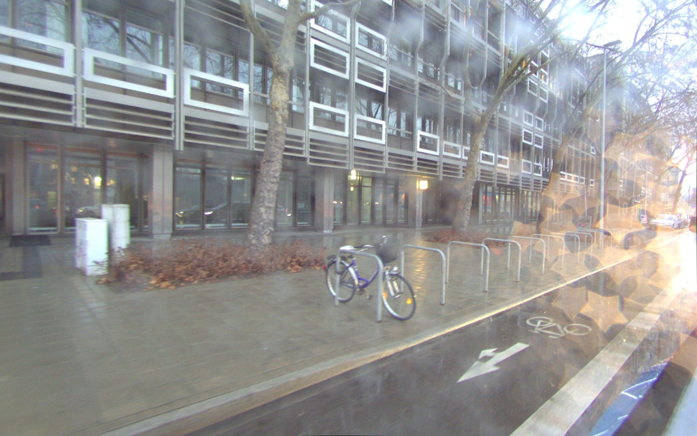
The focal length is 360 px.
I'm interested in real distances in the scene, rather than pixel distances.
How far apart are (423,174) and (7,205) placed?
63.9 feet

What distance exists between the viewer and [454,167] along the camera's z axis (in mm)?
24350

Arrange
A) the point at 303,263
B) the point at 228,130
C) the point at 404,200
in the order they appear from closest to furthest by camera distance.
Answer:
the point at 303,263
the point at 228,130
the point at 404,200

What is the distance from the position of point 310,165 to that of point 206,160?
4942 mm

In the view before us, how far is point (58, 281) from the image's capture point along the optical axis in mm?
6090

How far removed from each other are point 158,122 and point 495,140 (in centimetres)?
2275

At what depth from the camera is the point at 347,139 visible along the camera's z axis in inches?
634

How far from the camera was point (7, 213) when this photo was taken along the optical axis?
11.9 metres

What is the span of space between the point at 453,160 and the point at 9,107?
20159 mm

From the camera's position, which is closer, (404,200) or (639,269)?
(639,269)

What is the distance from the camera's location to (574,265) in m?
10.3

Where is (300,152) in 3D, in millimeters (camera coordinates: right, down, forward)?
(-1878, -2547, 15479)

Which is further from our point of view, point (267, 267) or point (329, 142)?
point (329, 142)

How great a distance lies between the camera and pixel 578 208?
1784 inches

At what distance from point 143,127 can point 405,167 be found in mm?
12289

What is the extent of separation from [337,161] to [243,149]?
16.0 ft

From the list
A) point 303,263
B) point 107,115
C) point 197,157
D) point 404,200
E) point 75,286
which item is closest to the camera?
point 75,286

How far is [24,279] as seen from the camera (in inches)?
242

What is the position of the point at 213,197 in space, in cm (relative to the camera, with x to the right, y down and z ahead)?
(-979, -121, 2700)

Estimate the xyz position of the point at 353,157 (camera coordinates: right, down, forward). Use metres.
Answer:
(0.44, -2.45, 16.25)

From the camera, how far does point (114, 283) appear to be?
241 inches

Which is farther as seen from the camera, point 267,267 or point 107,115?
point 107,115

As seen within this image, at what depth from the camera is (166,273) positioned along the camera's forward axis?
6379mm
